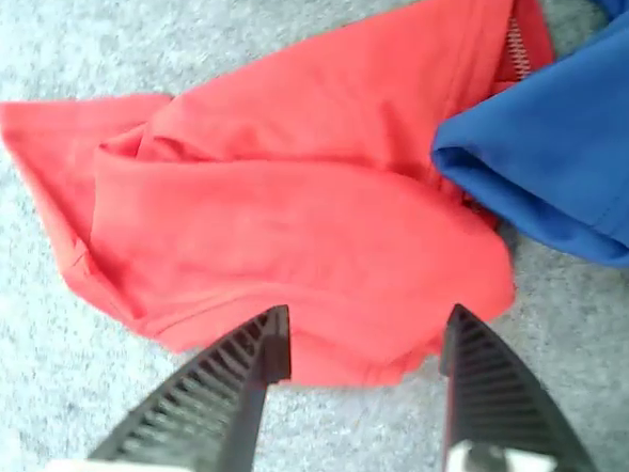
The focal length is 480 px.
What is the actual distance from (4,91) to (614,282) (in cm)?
34.4

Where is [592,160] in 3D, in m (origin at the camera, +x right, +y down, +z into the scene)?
(0.106, -0.029, 0.185)

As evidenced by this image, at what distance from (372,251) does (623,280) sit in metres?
0.121

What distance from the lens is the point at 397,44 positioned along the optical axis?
220 mm

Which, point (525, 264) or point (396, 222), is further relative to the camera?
point (525, 264)

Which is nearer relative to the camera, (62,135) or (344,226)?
(344,226)

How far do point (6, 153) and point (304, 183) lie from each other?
0.192 meters

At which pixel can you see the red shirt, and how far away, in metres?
(287,216), 0.225 metres

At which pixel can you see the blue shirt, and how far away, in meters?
(575, 161), 0.187 meters

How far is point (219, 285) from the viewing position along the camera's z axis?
25.3cm

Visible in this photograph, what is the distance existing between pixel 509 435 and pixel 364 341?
137 millimetres

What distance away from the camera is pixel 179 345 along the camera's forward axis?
0.840ft

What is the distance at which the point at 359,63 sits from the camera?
0.225 meters

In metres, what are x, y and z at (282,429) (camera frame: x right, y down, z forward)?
(-0.018, 0.110, 0.274)

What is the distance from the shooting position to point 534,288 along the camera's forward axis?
0.235m

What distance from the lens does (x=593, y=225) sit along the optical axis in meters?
0.191

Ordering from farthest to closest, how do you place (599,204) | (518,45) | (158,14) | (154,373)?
1. (154,373)
2. (158,14)
3. (518,45)
4. (599,204)

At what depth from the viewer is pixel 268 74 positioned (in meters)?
0.237

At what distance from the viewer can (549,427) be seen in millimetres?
83
